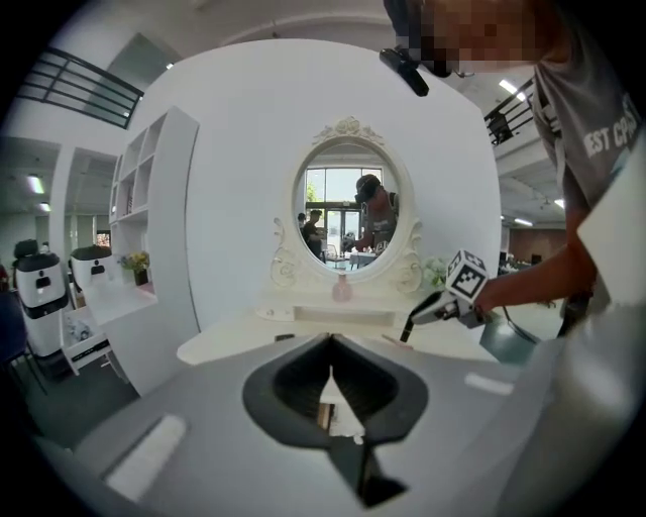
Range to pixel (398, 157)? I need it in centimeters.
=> Around 53.9 cm
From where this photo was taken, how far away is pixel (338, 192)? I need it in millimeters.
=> Around 627 mm
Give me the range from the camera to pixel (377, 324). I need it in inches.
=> Around 21.7 in
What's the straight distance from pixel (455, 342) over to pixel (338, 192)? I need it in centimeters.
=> Around 74.4 cm
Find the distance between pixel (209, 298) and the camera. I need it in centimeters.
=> Around 79.0 cm
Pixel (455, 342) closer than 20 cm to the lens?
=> Nope
